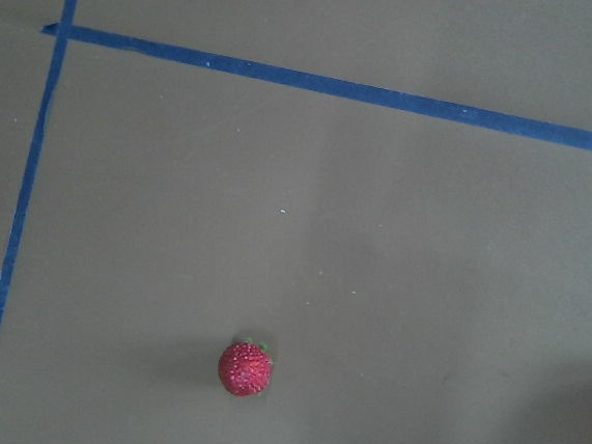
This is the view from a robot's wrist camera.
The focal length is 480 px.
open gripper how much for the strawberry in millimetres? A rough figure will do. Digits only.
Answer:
31
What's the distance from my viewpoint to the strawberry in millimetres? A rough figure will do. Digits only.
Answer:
279
